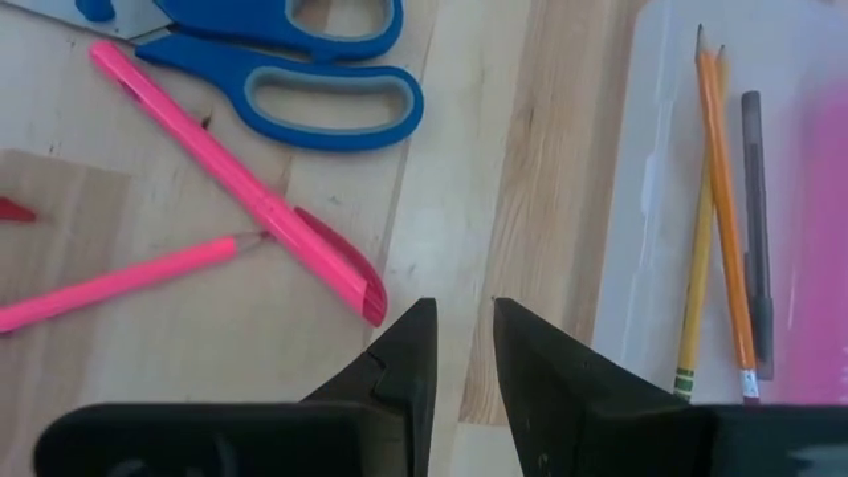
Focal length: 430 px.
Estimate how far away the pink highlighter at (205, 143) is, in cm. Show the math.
Actual span ~ 13.5 cm
Endpoints: (96, 44), (386, 308)
Span in pixels = sqrt((386 - 96)**2 + (308 - 44)**2) = 392 px
Depth = focal length * actual span / span in pixels = 430 * 13.5 / 392 = 14.8 cm
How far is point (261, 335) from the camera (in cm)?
16.0
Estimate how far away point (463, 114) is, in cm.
18.9
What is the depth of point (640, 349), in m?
0.21
